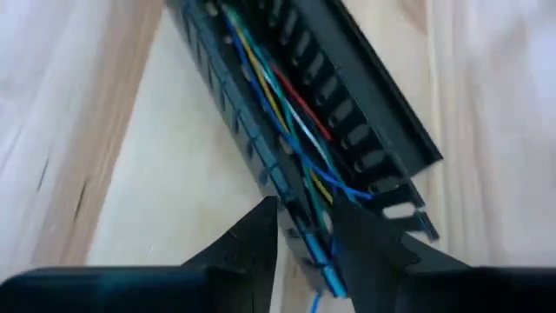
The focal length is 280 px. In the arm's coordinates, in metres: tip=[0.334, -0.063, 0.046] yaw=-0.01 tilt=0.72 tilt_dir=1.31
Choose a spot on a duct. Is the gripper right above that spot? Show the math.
Duct: at (299, 216)
Spot straight below the gripper: (291, 217)
Offset right in the image ≈ 0.004 m
Offset up in the image ≈ 0.000 m
Image right, in the arm's axes = (cos(yaw), sin(yaw)) = (cos(-0.01), sin(-0.01)) = (1.000, -0.010)
Image up, in the arm's axes = (-sin(yaw), cos(yaw)) = (0.010, 1.000)
Move = offset right * image right + offset up * image up = 0.004 * (1.000, -0.010) + 0.000 * (0.010, 1.000) = (0.004, 0.000) m
Target = tip + move = (0.334, -0.063) + (0.004, 0.000) = (0.338, -0.063) m
Length of the move = sqrt(0.004^2 + 0.000^2) = 0.004 m
Lined up (within 0.02 m)? 0.004 < 0.02, so yes
